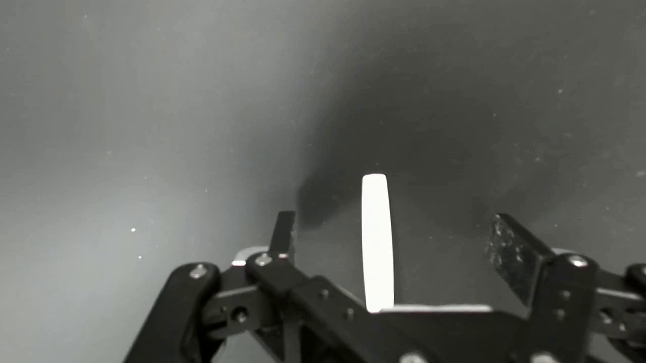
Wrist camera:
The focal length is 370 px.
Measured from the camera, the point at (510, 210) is 6.5 inches away.
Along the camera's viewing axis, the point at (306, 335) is 4.0 inches out.
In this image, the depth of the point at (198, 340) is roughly 3.6 inches.
